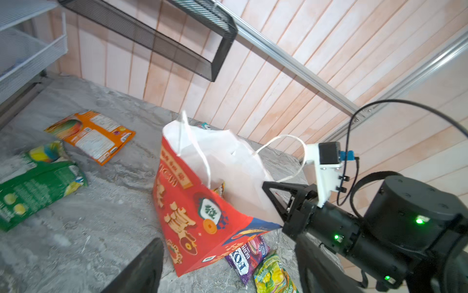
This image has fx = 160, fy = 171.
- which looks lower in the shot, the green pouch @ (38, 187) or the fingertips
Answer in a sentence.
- In the shot, the fingertips appear lower than the green pouch @ (38, 187).
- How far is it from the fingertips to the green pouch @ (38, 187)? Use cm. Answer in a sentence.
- The fingertips are 44.2 cm from the green pouch @ (38, 187).
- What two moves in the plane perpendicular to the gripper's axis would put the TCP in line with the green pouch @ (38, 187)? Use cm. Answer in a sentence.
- The alignment correction needed for the green pouch @ (38, 187) in the gripper frame is 37.5 cm to the left and 11.6 cm down.
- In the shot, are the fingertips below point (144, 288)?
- No.
